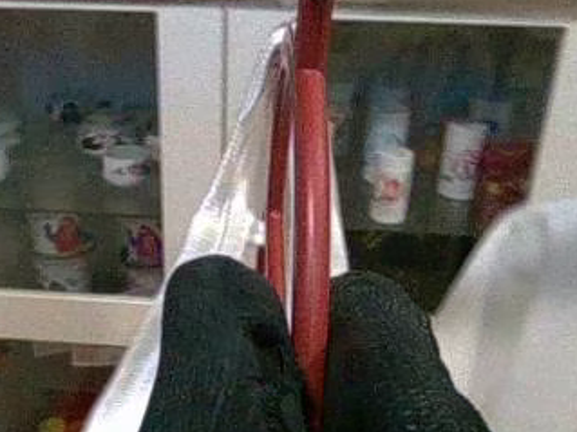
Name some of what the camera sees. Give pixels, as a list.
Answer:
- red hanger (313, 192)

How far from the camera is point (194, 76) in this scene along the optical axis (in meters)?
0.656

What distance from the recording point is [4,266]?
83.1 cm

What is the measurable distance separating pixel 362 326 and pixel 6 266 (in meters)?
0.826

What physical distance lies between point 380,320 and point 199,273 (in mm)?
21

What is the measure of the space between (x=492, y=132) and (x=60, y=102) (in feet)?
1.500

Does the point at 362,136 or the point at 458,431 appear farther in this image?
the point at 362,136

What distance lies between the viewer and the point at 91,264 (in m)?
0.818

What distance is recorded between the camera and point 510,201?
76.2 cm

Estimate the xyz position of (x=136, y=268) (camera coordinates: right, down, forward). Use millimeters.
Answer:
(-168, 58, 795)

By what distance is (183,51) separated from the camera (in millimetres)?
645

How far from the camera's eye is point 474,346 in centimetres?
33.7

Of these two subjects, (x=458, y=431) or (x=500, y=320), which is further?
(x=500, y=320)

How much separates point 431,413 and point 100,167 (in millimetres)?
756

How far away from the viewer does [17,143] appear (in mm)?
803

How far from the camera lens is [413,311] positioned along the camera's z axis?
0.086m

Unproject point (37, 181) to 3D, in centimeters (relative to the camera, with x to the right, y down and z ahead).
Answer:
(-28.5, -3.9, 80.8)

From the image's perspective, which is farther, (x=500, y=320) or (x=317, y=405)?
(x=500, y=320)
